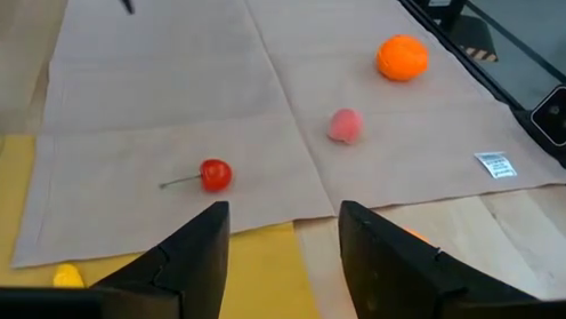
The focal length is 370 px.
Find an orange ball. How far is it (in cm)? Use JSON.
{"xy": [402, 56], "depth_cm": 38.9}
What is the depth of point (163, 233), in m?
0.262
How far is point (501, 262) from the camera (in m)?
0.270
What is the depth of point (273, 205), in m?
0.286
